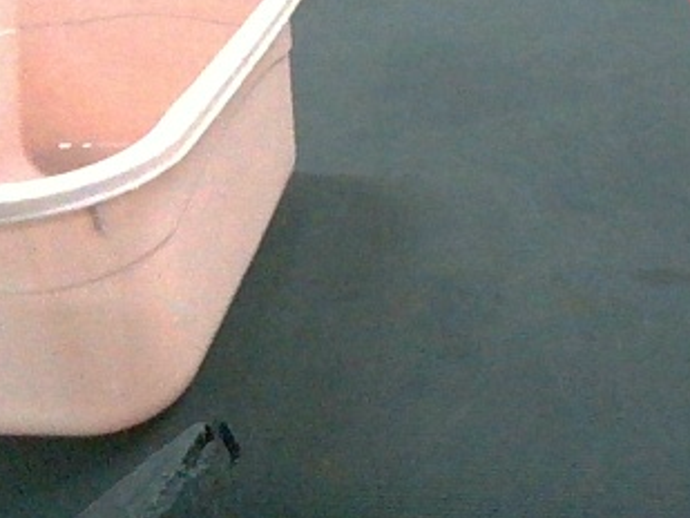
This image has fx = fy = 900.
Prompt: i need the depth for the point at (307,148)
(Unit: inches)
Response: Maybe 26.9 in.

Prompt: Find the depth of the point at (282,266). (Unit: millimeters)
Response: It's 542 mm away.

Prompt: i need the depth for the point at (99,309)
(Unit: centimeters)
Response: I'd estimate 37.1 cm.

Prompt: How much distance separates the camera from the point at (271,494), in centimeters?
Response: 39.9 cm, roughly.

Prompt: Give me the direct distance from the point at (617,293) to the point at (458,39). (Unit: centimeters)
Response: 46.6 cm or so.

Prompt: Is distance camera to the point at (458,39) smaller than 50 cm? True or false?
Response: False

